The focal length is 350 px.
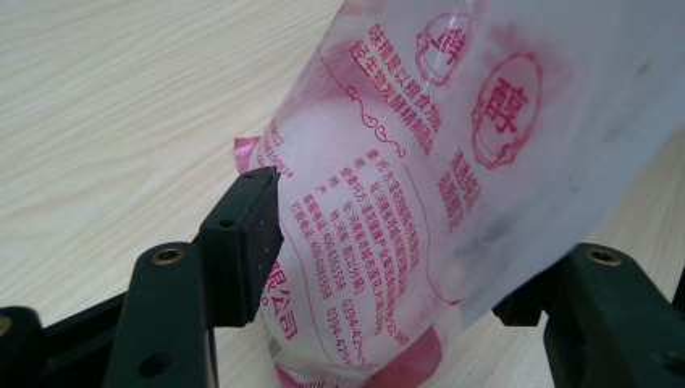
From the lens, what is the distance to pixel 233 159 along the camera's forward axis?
0.657ft

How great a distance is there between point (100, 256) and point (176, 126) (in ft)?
0.286

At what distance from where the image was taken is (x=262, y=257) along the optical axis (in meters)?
0.085

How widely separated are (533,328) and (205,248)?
0.148 m

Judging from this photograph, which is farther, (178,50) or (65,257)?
(178,50)

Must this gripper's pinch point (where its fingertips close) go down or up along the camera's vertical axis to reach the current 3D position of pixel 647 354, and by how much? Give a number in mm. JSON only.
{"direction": "down", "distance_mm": 20}

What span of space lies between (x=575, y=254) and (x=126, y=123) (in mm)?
233

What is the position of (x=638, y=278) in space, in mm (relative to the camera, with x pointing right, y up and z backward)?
(54, -15, -63)

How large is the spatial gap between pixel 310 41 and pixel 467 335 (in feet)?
0.770

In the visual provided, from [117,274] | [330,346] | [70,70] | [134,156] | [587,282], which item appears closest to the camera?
[587,282]

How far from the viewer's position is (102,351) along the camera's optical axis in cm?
6.4

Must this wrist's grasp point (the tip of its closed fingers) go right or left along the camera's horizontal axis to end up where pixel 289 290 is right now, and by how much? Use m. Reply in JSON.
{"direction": "left", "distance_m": 0.027}

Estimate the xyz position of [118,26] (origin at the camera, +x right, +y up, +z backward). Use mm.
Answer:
(-175, 131, -272)

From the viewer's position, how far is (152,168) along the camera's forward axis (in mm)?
192

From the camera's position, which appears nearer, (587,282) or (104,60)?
(587,282)

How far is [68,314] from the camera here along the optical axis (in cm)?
14.5

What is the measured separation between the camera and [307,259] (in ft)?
0.365

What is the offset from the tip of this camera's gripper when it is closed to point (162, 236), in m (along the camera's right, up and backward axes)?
(-0.097, -0.019, -0.058)

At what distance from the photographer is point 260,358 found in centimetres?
14.1

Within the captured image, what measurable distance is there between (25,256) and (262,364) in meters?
0.121

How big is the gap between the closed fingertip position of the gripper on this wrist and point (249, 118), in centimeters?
13.8

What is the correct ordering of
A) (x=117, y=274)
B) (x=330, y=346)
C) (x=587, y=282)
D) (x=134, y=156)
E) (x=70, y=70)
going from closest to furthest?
(x=587, y=282) < (x=330, y=346) < (x=117, y=274) < (x=134, y=156) < (x=70, y=70)

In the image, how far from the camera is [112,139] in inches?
7.99

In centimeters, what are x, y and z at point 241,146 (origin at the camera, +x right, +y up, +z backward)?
(-5.8, 2.8, -20.3)

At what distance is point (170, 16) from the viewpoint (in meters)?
0.285

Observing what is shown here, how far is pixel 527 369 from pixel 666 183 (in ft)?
0.522

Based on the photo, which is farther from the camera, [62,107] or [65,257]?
[62,107]
